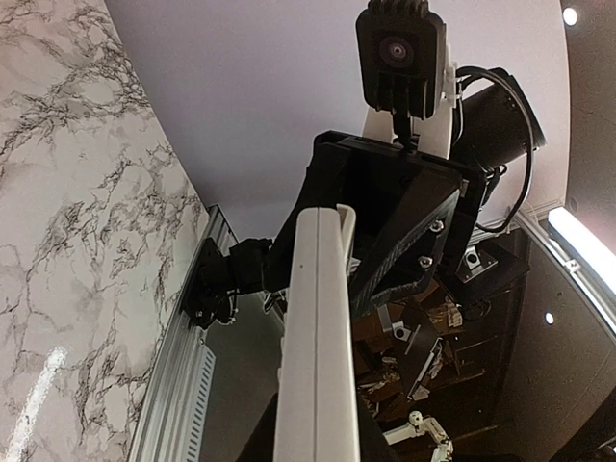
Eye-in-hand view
is the remote seen at column 318, row 318 closer than 0.2 m to the camera
Answer yes or no. Answer: yes
Can you tell how far the spot at pixel column 482, row 397 is from the camera? Answer: 3.95 m
Estimate how far from the lens the spot at pixel column 484, row 437 is. Answer: 3.87 m
depth check: the spot at pixel column 579, row 232 vs the spot at pixel column 404, row 411, which is farther Answer: the spot at pixel column 404, row 411
I'd like to know the distance between the remote seen at column 318, row 318 and the spot at pixel column 397, row 268. Answer: 0.09 m
Tell me how far it is between the spot at pixel column 579, row 232 and the spot at pixel column 484, row 437. Answer: 4.96 m
For the spot at pixel column 503, row 444 and the spot at pixel column 397, row 268, which is farther from the camera? Answer: the spot at pixel column 503, row 444
distance camera the spot at pixel column 508, row 392 Answer: 3.70 m
